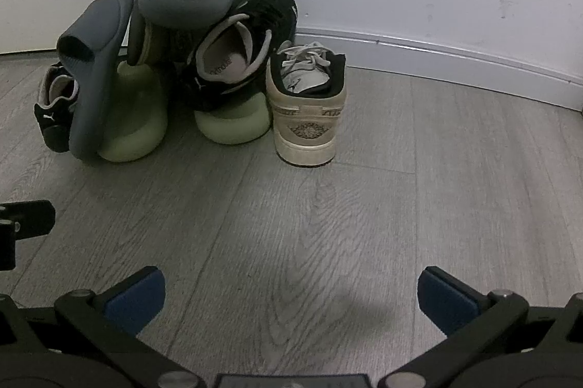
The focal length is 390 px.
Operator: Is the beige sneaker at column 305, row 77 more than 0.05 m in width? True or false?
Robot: true
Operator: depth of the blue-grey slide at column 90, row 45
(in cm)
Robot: Roughly 40.1 cm.
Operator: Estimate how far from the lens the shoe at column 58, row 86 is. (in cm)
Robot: 47.2 cm or so.
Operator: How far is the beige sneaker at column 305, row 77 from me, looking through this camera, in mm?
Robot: It's roughly 446 mm from the lens.
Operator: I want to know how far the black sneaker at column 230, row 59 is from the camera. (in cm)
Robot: It's 46.2 cm away.
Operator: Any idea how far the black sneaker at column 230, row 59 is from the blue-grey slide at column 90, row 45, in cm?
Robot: It comes to 17.9 cm.
